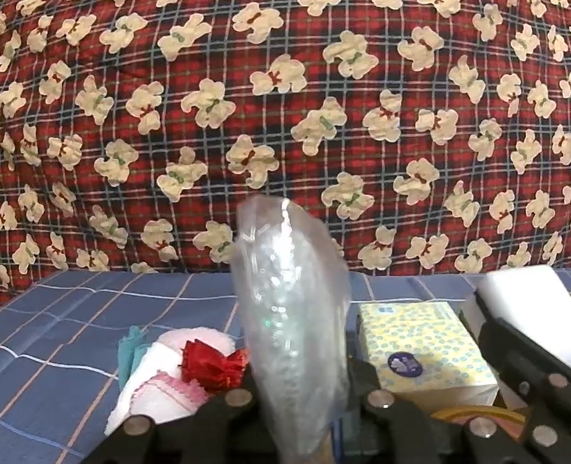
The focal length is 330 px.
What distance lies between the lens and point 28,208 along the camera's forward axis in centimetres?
49.1

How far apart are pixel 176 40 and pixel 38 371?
1.449ft

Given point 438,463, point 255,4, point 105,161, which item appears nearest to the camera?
point 438,463

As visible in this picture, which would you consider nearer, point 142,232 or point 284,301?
point 284,301

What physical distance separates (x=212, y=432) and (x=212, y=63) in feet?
1.490

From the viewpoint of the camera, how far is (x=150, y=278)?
480mm

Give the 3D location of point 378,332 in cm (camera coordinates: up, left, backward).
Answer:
(-7.8, -7.1, -24.1)

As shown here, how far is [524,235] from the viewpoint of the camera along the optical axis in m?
0.500

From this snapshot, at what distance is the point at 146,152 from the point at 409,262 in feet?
1.455

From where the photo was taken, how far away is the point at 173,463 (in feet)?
0.206

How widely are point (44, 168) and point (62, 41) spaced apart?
21.7 cm

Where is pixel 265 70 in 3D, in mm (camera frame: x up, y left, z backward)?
(222, 30, -417)

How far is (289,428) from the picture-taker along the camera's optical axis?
6.6cm

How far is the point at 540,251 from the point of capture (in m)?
0.505

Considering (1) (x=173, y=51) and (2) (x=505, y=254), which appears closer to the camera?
(1) (x=173, y=51)

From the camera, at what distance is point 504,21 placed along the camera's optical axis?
1.284 ft

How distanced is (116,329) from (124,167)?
0.785ft

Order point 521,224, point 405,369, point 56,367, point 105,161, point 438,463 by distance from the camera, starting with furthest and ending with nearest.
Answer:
point 521,224
point 105,161
point 56,367
point 405,369
point 438,463

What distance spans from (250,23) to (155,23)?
14.8 cm

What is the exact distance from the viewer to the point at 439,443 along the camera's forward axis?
60 mm

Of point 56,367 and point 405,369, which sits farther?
point 56,367

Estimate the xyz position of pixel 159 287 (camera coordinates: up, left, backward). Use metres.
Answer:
(-0.078, 0.184, -0.453)

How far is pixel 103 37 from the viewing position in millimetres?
392
